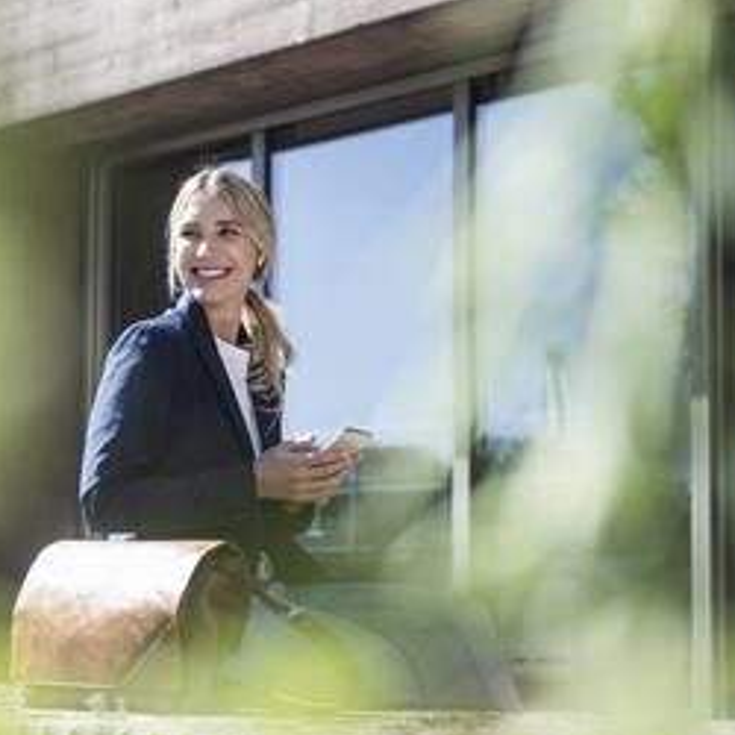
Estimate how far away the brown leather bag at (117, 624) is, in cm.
245.3
